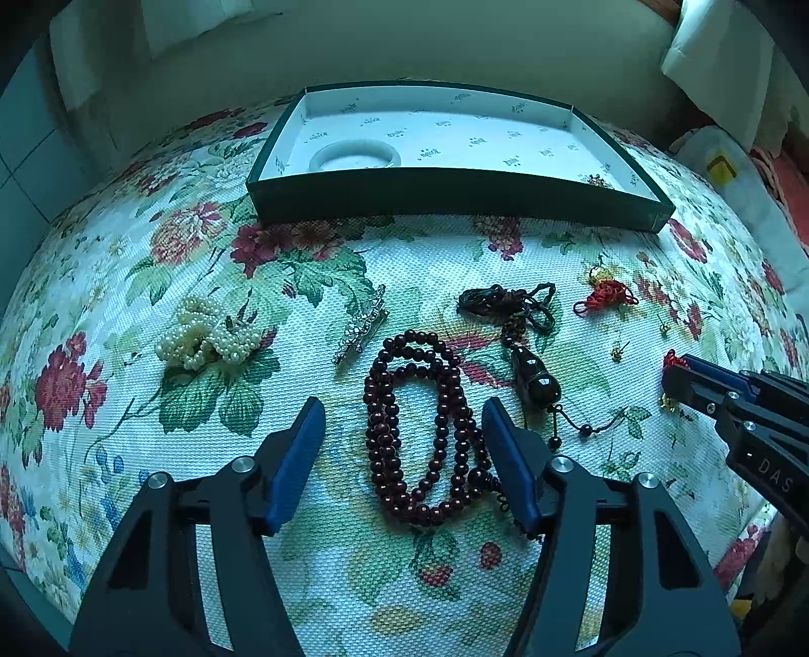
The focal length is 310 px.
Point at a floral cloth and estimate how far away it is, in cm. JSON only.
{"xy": [150, 247], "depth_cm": 17.6}
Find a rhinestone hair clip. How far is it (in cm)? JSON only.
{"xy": [363, 325], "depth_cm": 13.9}
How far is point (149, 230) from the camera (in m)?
0.18
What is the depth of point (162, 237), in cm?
18.1
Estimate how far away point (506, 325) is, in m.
0.14
